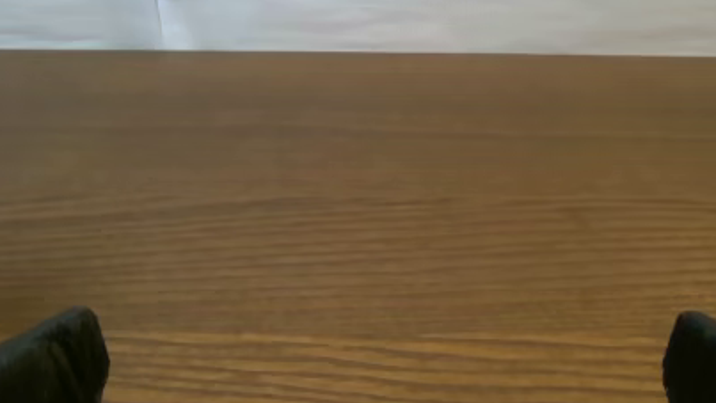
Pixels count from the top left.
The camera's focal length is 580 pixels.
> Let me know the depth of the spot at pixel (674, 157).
456 mm
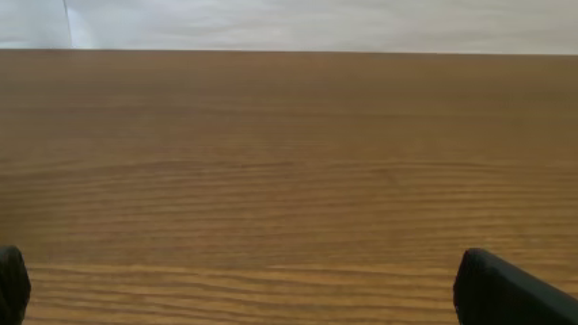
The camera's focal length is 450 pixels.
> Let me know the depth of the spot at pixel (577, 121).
525 mm
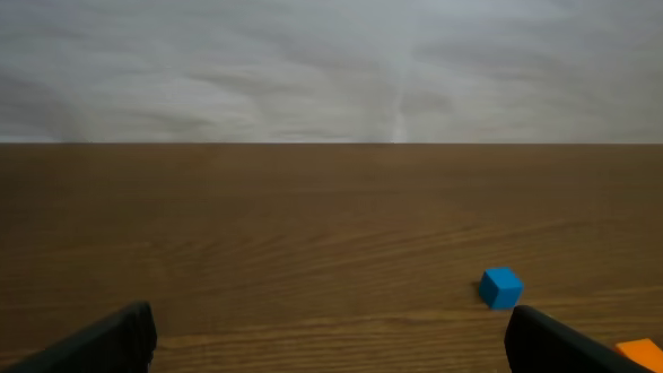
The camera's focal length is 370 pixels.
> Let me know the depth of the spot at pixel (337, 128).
656 mm
